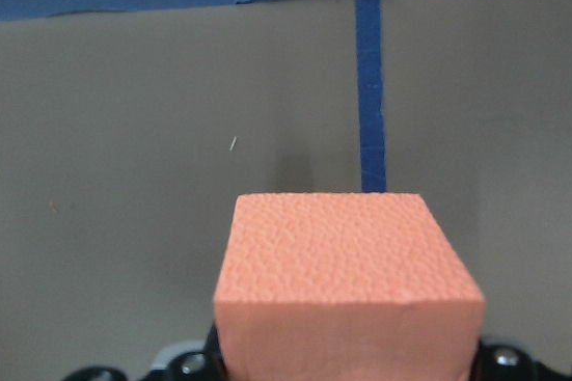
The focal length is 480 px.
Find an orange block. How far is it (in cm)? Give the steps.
Position in the image: (347, 271)
Edge pixels: (216, 289), (479, 289)
Span in the image = 479 - 216 = 263 px
Physical span ≈ 6.2 cm
Distance = focal length × physical span / span in the image = 480 × 6.2 / 263 = 11.3 cm
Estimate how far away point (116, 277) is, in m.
0.20
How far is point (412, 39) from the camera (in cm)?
18.6
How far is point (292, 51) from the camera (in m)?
0.19
